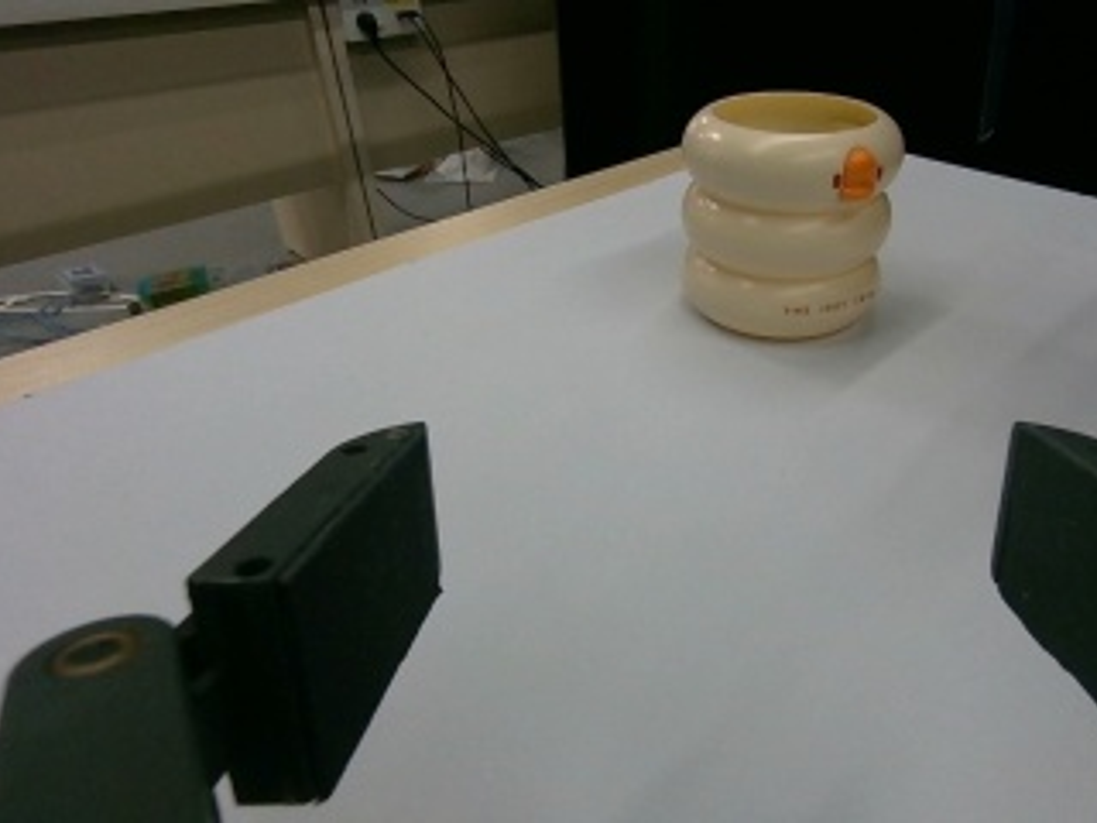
Prompt: Give me the width of the cup seen at (793, 152), please.
A: 4 inches
B: 2 inches
Response: A: 4 inches

Prompt: What's the distance from my viewpoint to the cup seen at (793, 152)?
A: 24 inches
B: 91 inches
C: 47 inches
D: 12 inches
Response: D: 12 inches

